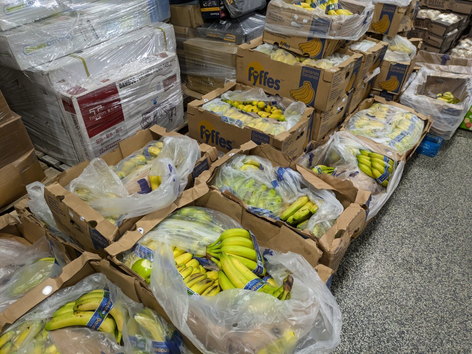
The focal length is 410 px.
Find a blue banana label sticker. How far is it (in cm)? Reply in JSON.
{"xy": [258, 255], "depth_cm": 104.8}
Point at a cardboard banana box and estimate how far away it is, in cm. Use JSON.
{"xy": [233, 211], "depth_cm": 119.1}
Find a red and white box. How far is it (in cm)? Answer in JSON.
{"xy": [123, 104], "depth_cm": 151.9}
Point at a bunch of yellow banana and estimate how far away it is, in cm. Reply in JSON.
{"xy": [89, 313], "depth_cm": 93.4}
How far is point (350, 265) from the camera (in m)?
1.49
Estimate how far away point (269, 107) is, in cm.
164.6
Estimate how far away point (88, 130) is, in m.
1.43
